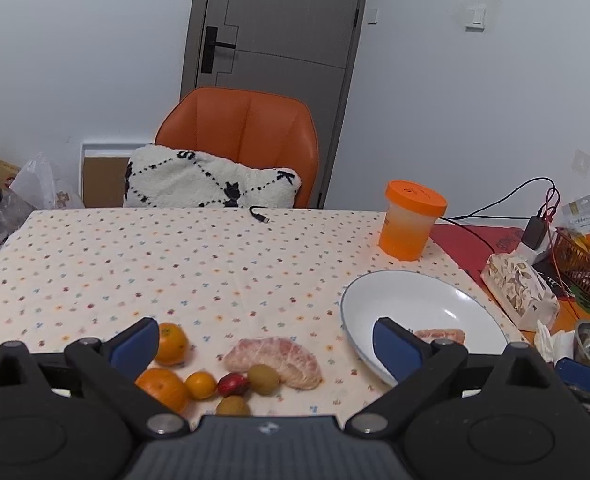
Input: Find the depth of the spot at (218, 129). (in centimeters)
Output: About 97.1 cm
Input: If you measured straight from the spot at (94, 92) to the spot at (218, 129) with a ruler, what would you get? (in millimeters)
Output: About 896 mm
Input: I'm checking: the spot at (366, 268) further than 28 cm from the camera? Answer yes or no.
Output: Yes
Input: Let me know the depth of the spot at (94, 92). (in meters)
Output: About 1.346 m
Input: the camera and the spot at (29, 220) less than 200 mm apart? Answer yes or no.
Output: No
